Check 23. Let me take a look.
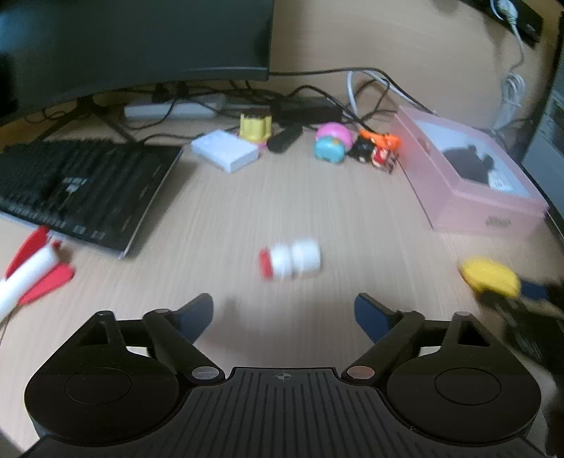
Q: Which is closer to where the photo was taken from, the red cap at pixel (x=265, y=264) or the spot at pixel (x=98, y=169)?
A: red cap at pixel (x=265, y=264)
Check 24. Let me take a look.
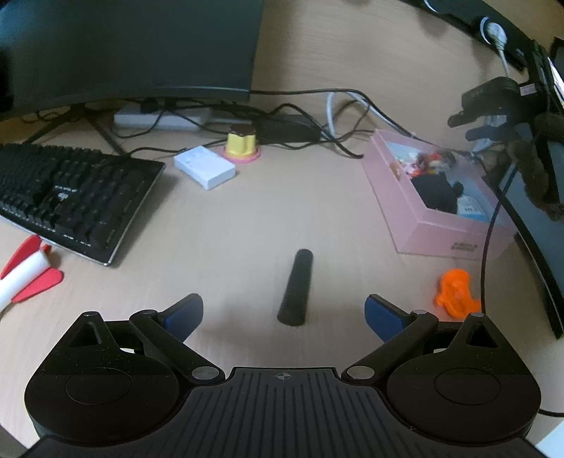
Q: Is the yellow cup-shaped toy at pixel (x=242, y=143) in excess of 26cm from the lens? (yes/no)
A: Yes.
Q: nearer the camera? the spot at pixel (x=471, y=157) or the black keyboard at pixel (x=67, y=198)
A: black keyboard at pixel (x=67, y=198)
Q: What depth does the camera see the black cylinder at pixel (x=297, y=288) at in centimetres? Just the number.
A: 22.4
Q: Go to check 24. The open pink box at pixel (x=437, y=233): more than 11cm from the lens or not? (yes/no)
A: Yes.
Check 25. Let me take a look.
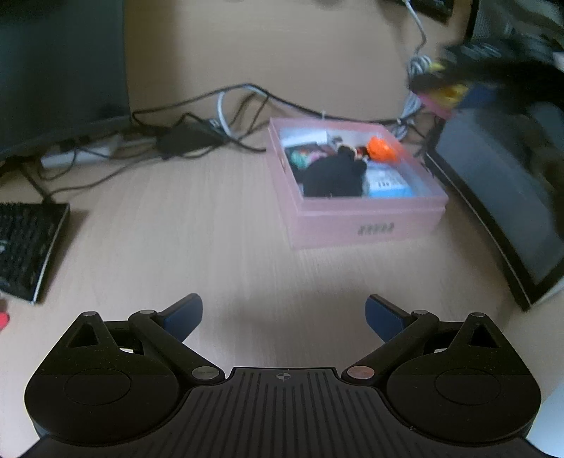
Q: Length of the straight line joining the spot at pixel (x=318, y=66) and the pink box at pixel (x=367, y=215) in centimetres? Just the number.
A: 30.3
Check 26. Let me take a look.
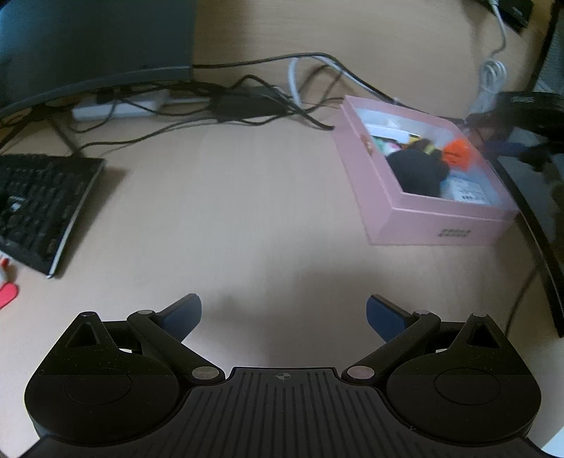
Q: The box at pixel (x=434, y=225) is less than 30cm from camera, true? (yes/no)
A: Yes.
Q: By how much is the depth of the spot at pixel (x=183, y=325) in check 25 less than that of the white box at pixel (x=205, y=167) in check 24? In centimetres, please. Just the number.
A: 20.9
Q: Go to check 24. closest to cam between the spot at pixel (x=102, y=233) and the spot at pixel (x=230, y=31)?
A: spot at pixel (x=102, y=233)
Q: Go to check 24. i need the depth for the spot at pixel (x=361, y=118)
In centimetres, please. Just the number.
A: 45.1
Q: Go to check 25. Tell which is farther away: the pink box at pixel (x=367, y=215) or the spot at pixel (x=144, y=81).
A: spot at pixel (x=144, y=81)
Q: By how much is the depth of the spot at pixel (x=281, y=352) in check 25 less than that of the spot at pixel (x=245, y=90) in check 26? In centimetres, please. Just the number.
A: 15.1
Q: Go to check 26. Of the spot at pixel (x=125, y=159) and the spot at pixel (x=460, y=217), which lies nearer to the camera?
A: spot at pixel (x=460, y=217)
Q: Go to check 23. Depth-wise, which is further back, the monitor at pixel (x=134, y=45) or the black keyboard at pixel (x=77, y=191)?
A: monitor
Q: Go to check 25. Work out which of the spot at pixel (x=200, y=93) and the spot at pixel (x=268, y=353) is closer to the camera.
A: spot at pixel (x=268, y=353)
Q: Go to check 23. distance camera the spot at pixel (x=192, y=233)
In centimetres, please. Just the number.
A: 23.0
